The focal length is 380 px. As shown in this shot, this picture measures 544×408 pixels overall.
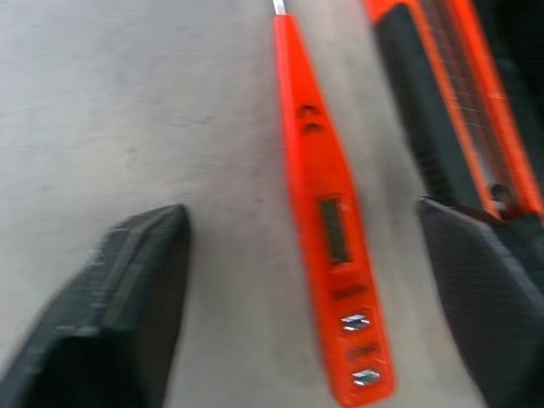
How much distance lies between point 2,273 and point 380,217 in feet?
0.33

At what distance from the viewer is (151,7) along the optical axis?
9.8 cm

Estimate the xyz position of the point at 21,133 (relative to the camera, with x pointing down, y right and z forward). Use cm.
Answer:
(-1.8, -6.3, 9.2)

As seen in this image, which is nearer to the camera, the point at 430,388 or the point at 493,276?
the point at 493,276

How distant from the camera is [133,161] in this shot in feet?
0.32

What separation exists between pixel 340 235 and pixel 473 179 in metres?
0.04

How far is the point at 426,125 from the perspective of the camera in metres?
0.10

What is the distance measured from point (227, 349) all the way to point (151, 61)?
0.08 m

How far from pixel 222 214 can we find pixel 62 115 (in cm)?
4.8

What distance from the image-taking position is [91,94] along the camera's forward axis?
0.311 ft

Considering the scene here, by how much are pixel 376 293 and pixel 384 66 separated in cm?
6.5

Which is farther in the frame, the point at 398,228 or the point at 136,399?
the point at 398,228

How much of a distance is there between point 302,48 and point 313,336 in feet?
0.26

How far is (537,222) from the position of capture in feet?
0.33

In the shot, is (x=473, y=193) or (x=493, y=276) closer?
(x=493, y=276)

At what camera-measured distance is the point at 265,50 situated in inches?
4.03

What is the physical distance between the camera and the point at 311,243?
99mm

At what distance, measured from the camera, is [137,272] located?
6.5 centimetres

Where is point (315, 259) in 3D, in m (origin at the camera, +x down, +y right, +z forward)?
(0.015, 0.011, 0.099)

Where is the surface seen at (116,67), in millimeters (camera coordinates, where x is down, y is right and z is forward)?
(-36, -40, 96)

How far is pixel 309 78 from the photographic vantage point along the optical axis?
100mm
